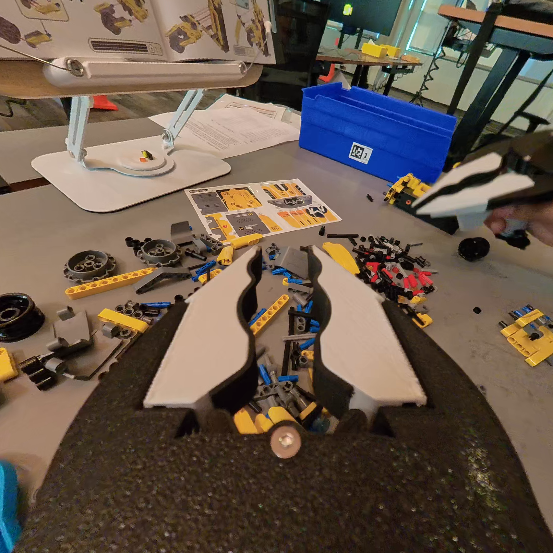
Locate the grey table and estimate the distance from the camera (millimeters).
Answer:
(26,233), 272 millimeters

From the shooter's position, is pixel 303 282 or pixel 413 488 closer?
pixel 413 488

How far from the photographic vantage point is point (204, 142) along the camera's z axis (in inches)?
19.52

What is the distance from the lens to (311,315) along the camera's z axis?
23.8 cm

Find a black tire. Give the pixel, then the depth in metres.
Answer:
[8,316], 0.199 metres

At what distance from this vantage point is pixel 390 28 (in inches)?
180.72

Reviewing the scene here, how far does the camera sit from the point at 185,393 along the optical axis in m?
0.066

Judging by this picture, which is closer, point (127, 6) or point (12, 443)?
point (12, 443)

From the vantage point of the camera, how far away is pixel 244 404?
0.250ft

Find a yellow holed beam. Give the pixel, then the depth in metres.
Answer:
[270,313], 0.242 metres

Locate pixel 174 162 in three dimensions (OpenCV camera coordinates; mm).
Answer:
(-157, -178, 416)

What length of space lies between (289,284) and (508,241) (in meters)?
0.299

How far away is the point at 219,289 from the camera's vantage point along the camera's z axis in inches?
3.99

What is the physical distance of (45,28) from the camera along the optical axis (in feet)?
0.652

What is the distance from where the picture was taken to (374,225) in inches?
15.18

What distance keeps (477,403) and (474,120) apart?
1840 mm

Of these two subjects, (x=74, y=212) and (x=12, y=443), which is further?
(x=74, y=212)

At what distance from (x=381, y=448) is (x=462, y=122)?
188.3 cm

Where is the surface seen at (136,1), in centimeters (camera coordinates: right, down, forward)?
(-12.2, -24.0, 23.4)

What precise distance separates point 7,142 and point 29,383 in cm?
39.6
